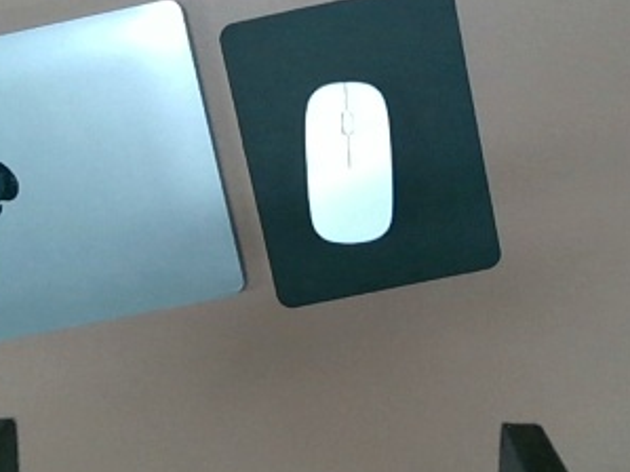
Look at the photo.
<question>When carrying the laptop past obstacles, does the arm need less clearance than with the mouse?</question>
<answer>No</answer>
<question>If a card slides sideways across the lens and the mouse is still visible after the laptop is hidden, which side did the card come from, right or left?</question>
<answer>Left</answer>
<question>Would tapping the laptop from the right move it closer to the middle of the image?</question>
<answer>No</answer>
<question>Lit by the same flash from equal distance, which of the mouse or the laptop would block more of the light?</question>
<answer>The laptop</answer>
